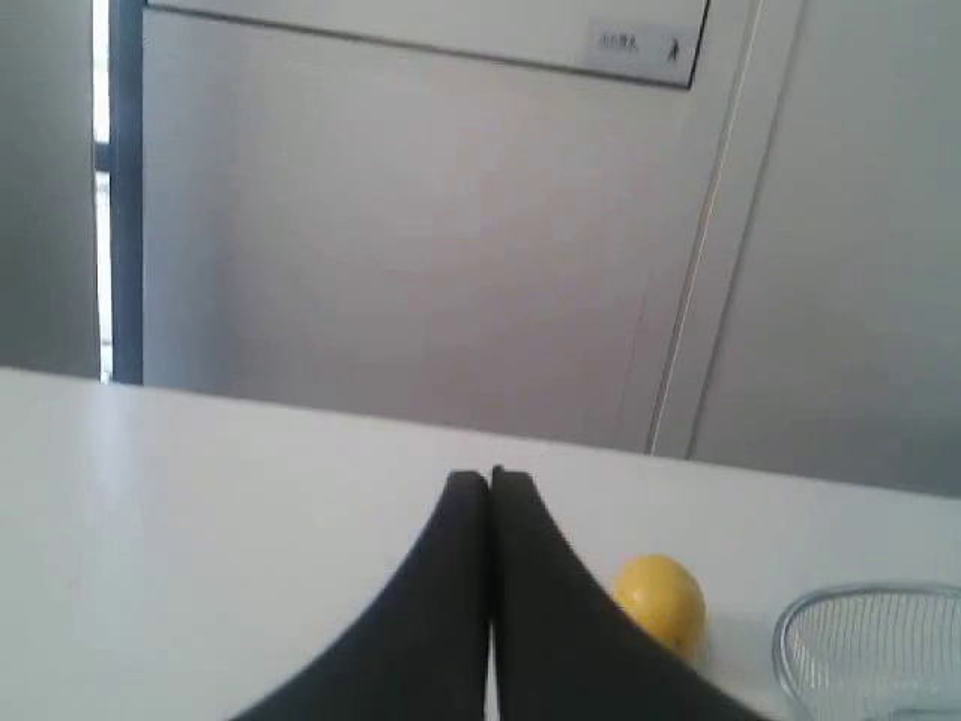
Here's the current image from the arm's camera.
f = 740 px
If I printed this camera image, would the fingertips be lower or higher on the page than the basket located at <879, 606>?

higher

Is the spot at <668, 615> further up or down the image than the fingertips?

down

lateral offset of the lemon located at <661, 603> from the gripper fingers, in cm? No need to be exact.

right by 11 cm

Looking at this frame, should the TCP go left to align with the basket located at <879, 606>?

no

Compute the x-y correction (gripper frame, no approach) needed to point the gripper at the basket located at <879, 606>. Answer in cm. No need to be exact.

right by 24 cm; down by 25 cm

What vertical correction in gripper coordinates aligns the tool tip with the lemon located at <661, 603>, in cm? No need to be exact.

down by 24 cm

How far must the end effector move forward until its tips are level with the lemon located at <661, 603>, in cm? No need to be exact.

approximately 26 cm

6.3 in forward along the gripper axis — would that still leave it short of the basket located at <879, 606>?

yes

